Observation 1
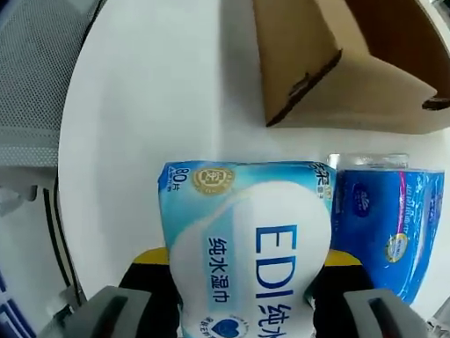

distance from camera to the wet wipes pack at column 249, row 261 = 6.9 centimeters
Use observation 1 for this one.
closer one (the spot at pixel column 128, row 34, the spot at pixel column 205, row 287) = the spot at pixel column 205, row 287
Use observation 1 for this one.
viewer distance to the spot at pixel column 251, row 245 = 6.9 centimeters
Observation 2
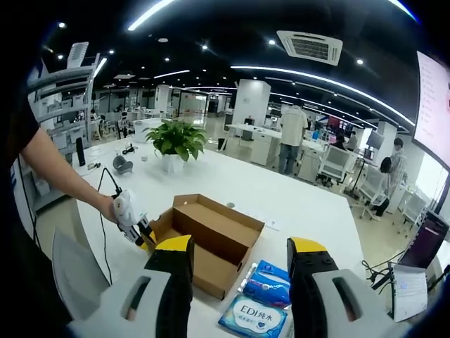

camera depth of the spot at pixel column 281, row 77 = 419.4 centimeters
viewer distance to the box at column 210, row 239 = 42.4 centimeters
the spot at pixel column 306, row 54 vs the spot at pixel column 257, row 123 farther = the spot at pixel column 257, row 123
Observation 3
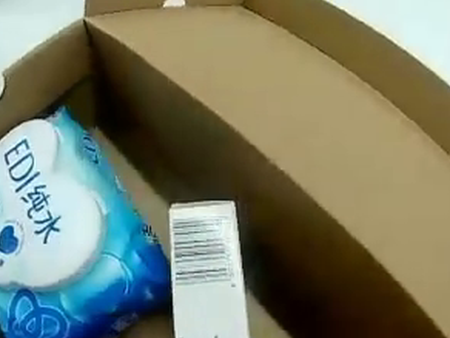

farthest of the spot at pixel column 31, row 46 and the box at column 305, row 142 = the spot at pixel column 31, row 46
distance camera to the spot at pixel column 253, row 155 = 12.2 centimeters
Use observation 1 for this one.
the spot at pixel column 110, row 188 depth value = 12.8 centimeters
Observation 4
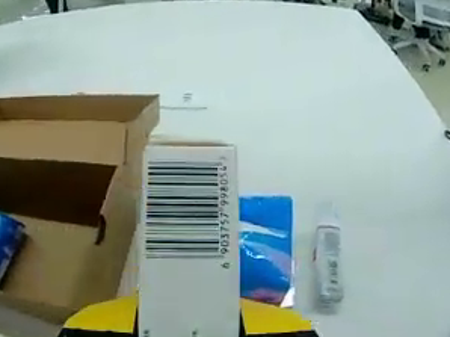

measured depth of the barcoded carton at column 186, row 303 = 8.4 centimeters
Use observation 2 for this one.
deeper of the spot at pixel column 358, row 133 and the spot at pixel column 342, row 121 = the spot at pixel column 358, row 133
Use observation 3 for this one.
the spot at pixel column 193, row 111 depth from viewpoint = 14.0 centimeters
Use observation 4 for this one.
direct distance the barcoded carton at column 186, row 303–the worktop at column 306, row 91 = 52.4 centimeters
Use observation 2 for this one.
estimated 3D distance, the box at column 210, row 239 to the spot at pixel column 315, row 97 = 652.1 centimeters
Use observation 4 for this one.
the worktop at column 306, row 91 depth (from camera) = 55.2 centimeters
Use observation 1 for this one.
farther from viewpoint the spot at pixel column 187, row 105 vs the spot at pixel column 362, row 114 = the spot at pixel column 187, row 105
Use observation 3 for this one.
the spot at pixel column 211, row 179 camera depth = 16.3 centimeters
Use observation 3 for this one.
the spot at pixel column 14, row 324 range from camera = 11.6 centimeters
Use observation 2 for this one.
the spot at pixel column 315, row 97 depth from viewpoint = 493.5 centimeters
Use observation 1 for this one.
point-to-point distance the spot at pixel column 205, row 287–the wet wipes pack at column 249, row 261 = 2.3 centimeters
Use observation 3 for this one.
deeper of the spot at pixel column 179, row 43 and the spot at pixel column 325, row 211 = the spot at pixel column 179, row 43
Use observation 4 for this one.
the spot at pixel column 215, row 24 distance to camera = 77.7 centimeters
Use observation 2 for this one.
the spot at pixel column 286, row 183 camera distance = 99.3 centimeters
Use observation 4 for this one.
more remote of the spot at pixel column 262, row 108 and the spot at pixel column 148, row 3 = the spot at pixel column 148, row 3
